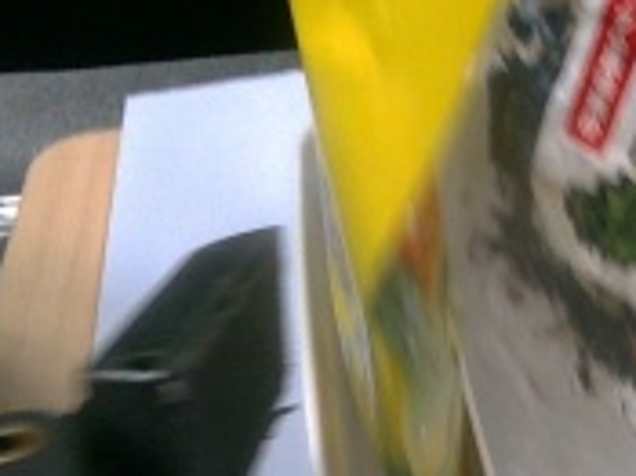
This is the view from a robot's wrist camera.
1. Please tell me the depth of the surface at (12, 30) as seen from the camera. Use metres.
1.377
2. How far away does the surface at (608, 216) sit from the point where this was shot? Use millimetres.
200
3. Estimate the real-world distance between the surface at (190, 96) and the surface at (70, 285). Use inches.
4.5
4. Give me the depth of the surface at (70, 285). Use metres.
0.352
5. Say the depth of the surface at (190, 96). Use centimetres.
41.1
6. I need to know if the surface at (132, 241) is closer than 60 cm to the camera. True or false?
true
